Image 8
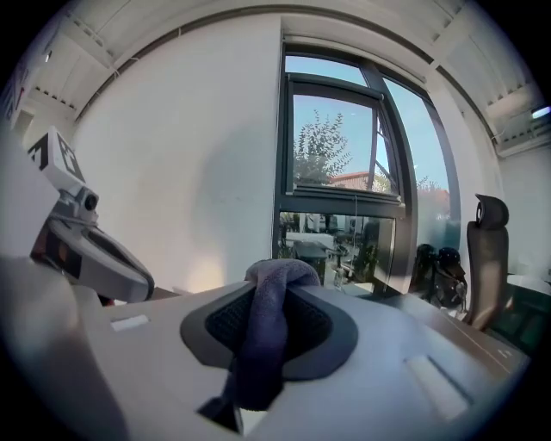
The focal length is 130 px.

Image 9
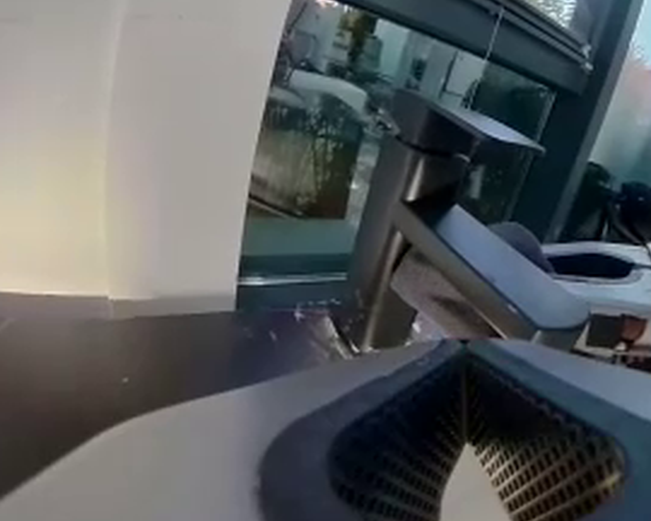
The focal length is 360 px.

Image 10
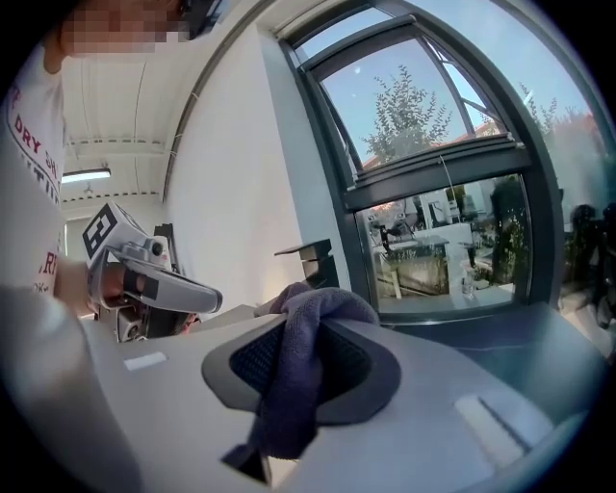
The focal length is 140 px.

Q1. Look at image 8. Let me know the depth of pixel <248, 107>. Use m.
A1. 0.329 m

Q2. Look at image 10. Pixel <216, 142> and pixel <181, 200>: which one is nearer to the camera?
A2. pixel <216, 142>

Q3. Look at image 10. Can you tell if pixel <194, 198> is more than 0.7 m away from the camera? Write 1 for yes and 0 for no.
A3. 1

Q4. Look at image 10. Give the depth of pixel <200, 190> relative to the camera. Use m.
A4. 0.794 m

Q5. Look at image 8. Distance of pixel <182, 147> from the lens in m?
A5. 0.338 m

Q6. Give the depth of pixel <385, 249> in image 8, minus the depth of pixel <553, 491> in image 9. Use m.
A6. 0.618 m

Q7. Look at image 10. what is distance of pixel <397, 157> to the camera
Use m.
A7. 0.464 m

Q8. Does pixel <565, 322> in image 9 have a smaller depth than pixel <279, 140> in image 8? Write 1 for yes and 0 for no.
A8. 1

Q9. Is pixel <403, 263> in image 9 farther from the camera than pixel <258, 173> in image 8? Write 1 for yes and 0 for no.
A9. 0

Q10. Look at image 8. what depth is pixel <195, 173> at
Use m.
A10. 0.334 m

